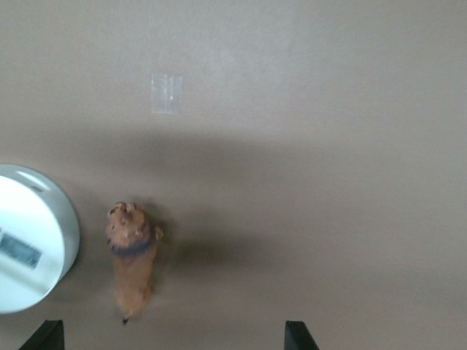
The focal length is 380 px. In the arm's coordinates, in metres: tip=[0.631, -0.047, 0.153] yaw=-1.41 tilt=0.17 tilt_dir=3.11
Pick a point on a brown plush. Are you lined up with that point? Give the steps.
Brown plush: at (132, 236)
Spot straight below the gripper: (193, 213)
Error right in the picture ≈ -0.036 m
Error up in the picture ≈ 0.008 m (measured in the arm's xy plane; from this camera angle, the point appears below the landing spot)
Picture right, in the arm's axes = (cos(yaw), sin(yaw)) = (cos(-1.41), sin(-1.41)) = (0.160, -0.987)
Picture up, in the arm's axes = (-sin(yaw), cos(yaw)) = (0.987, 0.160)
Move = error right × picture right + error up × picture up = -0.036 × (0.160, -0.987) + 0.008 × (0.987, 0.160) = (0.002, 0.037) m
Goal = tip + move = (0.631, -0.047) + (0.002, 0.037) = (0.633, -0.010) m
Length of the move = √(0.002² + 0.037²) = 0.037 m
Lined up (within 0.02 m)? 0.037 ≥ 0.02, so no
